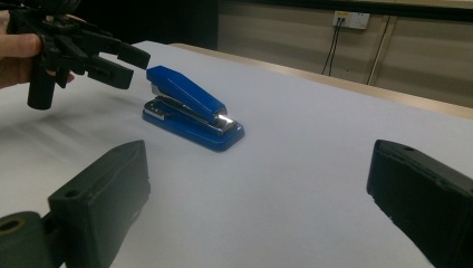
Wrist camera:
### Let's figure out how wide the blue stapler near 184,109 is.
About 5.6 centimeters across.

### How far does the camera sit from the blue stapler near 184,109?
27.9 centimeters, roughly.

